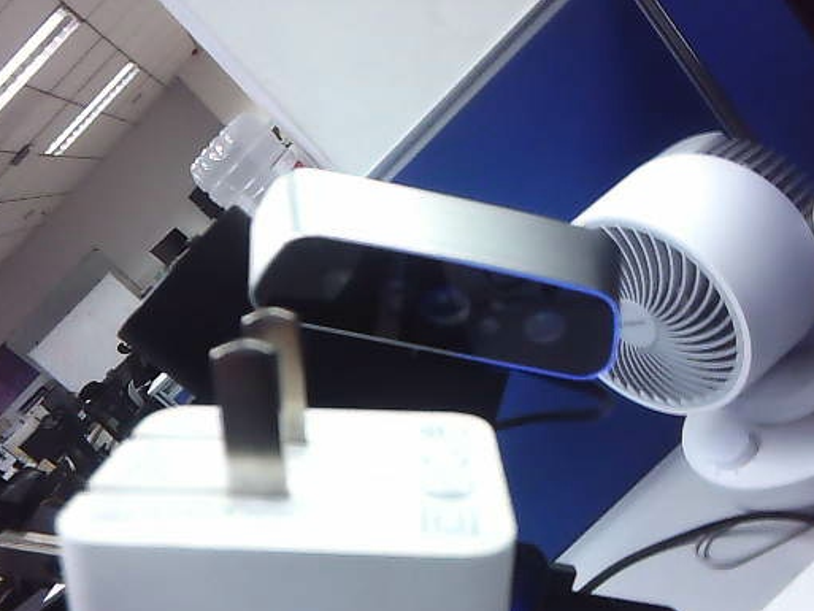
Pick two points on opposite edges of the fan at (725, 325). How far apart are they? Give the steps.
Actual size ≈ 28.4 cm
Opposite edges: (725, 137), (725, 488)
Apparent size = 488 − 137 = 351 px
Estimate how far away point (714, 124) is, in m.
0.692
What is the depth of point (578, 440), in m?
0.730
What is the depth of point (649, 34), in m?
0.656
